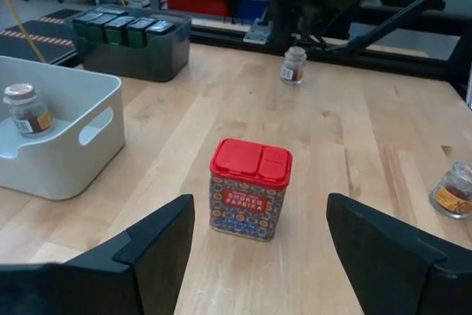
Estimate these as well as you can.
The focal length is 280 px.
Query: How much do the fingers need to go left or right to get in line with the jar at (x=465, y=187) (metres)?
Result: right: 0.227 m
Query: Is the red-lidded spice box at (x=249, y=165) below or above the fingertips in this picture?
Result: above
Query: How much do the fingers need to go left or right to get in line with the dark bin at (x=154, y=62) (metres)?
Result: left: 0.141 m
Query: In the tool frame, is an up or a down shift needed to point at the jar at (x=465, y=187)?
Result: down
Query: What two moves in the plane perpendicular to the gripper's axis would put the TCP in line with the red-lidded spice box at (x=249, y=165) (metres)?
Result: right: 0.004 m; down: 0.027 m
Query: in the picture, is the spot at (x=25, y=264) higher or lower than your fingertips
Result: lower
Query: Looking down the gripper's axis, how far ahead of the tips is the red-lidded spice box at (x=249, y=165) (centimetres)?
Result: approximately 11.7 cm
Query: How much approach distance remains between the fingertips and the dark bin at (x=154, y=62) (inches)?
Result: approximately 15.9 in
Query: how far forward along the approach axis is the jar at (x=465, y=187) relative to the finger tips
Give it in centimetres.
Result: approximately 16.2 cm
